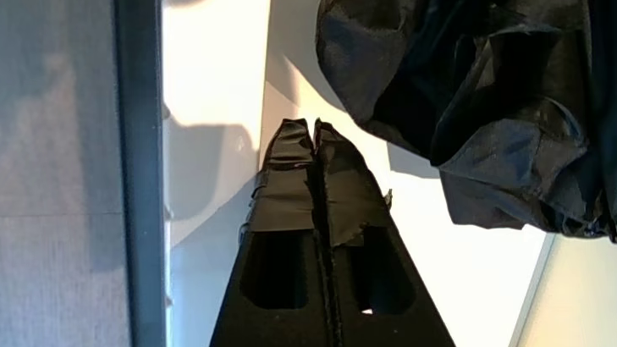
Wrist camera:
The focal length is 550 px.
Depth to the surface at (553, 99), please. Answer in metres. Answer in a sentence.
It's roughly 0.169m from the lens.
Check if the surface at (607, 64) is closer to camera than the surface at (72, 201).
Yes.
Along the viewing direction, how far away is the surface at (389, 2) in metres? Answer in a sentence.
It's roughly 0.164m from the lens.
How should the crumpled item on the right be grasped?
Pinch a loose fold gently.
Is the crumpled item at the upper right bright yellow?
No, it is black.
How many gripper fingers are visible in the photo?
There are two gripper fingers visible.
Camera distance of the spot seen at (560, 57) in metres? Tell me briefly.
Approximately 0.170m.
